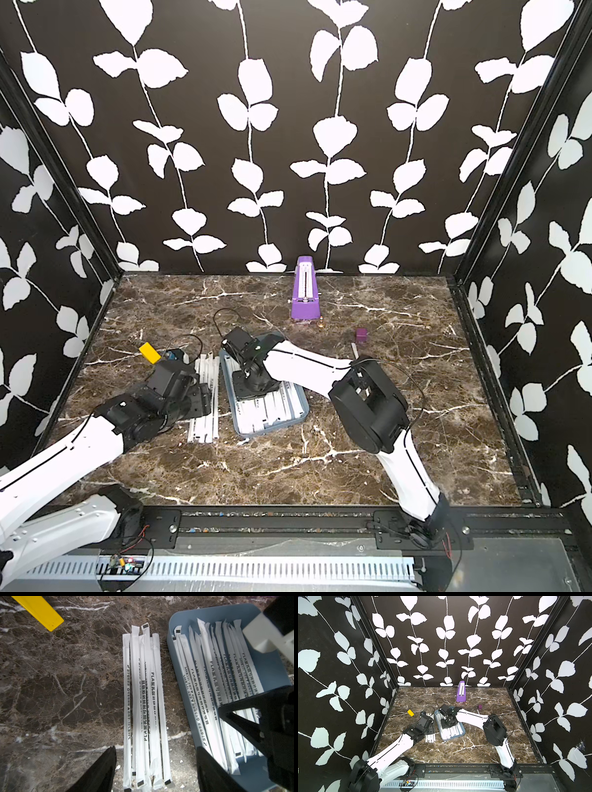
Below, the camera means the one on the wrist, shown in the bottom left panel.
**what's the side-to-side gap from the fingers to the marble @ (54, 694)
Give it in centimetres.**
Left by 15.2 centimetres.

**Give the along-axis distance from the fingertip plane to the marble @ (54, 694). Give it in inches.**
3.6 inches.

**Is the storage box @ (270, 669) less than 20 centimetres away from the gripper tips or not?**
No.

